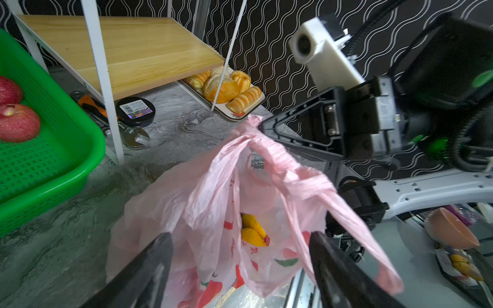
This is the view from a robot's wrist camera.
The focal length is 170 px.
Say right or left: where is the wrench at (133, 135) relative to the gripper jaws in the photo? Left
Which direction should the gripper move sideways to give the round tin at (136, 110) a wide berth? Right
